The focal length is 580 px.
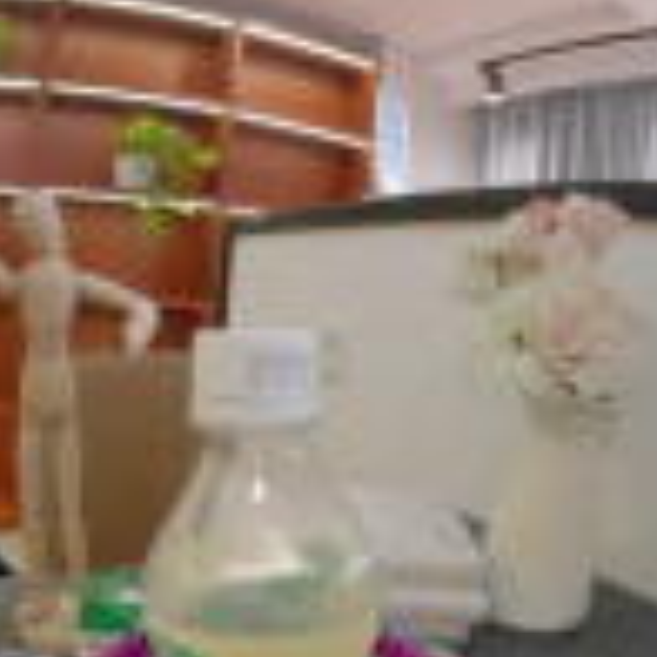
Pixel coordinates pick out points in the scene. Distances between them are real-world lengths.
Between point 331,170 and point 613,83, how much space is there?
58.91 inches

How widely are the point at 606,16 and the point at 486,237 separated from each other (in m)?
2.404

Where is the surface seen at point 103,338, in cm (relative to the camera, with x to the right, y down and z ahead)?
(-94.8, 3.0, 236.1)

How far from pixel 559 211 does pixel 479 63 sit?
8.530 ft

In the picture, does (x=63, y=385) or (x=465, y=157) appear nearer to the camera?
(x=63, y=385)

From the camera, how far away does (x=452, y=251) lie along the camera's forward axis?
0.810 metres

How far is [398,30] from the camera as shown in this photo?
8.752ft

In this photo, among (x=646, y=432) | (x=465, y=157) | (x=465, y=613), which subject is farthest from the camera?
(x=465, y=157)

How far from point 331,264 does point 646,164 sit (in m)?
2.027

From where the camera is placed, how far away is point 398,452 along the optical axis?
0.880m

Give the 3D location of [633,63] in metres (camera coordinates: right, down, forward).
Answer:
(1.425, -1.240, 2.200)

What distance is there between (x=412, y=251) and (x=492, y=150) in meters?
2.430

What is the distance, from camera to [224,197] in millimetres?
2431

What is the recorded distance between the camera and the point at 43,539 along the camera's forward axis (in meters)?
0.358

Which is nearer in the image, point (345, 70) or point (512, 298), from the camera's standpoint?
point (512, 298)

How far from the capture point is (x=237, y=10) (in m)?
2.374

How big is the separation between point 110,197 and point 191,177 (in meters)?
0.336

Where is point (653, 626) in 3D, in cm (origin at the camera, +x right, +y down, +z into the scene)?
(32.8, 27.3, 44.7)

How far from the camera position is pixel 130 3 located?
2.069 m

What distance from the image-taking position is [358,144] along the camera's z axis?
276.1cm

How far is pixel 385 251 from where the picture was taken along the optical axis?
929mm

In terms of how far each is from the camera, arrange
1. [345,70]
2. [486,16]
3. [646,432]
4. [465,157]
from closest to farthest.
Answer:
[646,432]
[486,16]
[345,70]
[465,157]

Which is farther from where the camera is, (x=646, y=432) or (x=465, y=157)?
(x=465, y=157)
